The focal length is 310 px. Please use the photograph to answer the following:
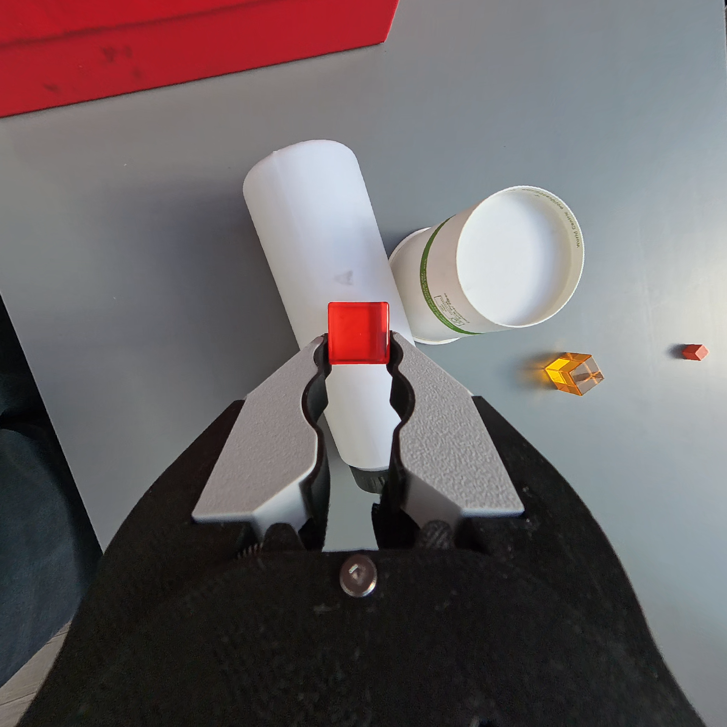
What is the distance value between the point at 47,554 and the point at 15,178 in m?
0.26

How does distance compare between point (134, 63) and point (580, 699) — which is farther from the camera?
point (134, 63)

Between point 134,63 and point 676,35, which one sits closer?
point 134,63

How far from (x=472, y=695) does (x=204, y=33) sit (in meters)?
0.29

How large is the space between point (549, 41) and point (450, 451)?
0.33 meters

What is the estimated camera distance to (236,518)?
0.06 m

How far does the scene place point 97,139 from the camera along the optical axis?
0.20 metres

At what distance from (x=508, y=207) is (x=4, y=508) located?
1.134 ft

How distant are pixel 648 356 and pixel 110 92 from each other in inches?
18.02

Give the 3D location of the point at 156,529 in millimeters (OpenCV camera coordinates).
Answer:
(-41, 33, 61)

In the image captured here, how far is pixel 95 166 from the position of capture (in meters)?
0.21

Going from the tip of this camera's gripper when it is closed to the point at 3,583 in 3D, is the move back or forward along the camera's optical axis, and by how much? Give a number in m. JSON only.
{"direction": "forward", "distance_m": 0.039}

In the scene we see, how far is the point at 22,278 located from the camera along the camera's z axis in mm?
209

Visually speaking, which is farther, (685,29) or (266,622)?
(685,29)

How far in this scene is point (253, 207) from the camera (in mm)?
171

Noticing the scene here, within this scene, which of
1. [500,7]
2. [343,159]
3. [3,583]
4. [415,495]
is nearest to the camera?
[415,495]

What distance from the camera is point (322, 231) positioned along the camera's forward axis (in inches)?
6.42

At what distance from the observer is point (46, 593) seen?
0.735ft

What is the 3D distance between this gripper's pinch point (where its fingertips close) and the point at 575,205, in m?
0.23

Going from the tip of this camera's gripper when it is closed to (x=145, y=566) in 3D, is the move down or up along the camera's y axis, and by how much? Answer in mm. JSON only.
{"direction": "down", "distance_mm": 50}

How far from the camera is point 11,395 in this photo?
22.1 centimetres

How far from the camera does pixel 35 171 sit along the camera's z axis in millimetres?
203

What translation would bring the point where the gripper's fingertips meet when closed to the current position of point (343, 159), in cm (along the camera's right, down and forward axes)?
(-0.9, -9.6, 1.0)

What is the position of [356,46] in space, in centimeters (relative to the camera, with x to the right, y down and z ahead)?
(-0.5, -22.1, 21.3)

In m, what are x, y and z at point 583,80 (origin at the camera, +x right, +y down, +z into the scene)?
(0.171, -0.220, 0.238)

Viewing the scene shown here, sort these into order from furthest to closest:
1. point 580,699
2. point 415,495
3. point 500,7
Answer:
point 500,7 → point 415,495 → point 580,699

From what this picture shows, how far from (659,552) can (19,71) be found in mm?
605
